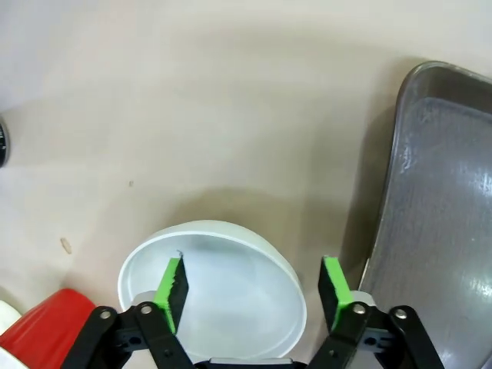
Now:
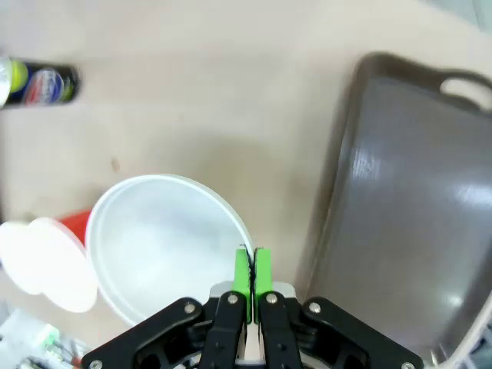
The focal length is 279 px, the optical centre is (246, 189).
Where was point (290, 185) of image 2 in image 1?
[302, 268]
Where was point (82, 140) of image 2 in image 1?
[24, 214]
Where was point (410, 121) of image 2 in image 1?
[469, 162]
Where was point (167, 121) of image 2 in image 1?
[115, 191]
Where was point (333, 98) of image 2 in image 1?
[363, 139]
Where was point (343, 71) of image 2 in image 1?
[377, 93]
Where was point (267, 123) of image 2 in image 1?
[261, 187]
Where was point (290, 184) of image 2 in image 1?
[302, 266]
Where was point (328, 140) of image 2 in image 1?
[356, 203]
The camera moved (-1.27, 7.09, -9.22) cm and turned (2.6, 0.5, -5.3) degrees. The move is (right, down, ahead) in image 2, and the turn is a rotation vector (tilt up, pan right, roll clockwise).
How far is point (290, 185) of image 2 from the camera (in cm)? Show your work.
Match in image 1: (302, 268)
Lens distortion: small
Without the rotation = (302, 268) rotated by (-2.6, -0.5, 5.3) degrees = (292, 287)
Shift in y = 287 - 185 = 102 px
Pixels from centre = 287 - 189 = 98 px
Depth = (focal length * move down - pixels from centre * move ahead) / shift = (279 * 7.09 - 98 * (-9.22)) / 102 = (1978.11 - (-903.56)) / 102 = 2881.67 / 102 = 28.3 cm
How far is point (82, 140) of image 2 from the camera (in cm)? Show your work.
Match in image 1: (24, 214)
Lens distortion: too large to triangulate
Depth by eye: about 28.7 cm
